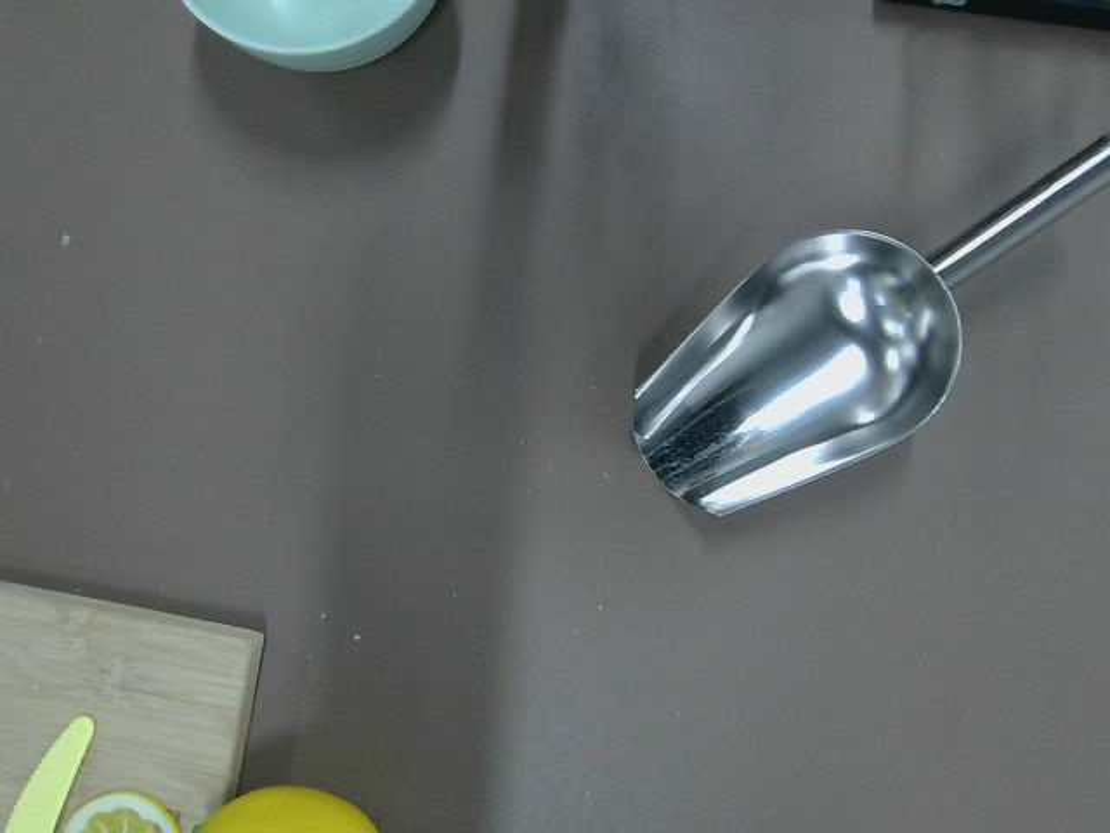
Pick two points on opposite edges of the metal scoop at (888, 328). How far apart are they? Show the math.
True size ≈ 8.7 cm
Edge pixels: (849, 232), (925, 418)
Apparent size = √((925 - 849)² + (418 - 232)²) = 201 px
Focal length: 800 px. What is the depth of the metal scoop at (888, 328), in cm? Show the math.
Depth = focal length × true size / apparent size = 800 × 8.7 / 201 = 34.6 cm
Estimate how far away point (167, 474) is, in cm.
39.2
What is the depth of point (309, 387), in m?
0.392
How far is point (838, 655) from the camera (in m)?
0.375
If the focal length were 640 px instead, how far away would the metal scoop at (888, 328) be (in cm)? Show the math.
Depth = focal length × true size / apparent size = 640 × 8.7 / 201 = 27.7 cm
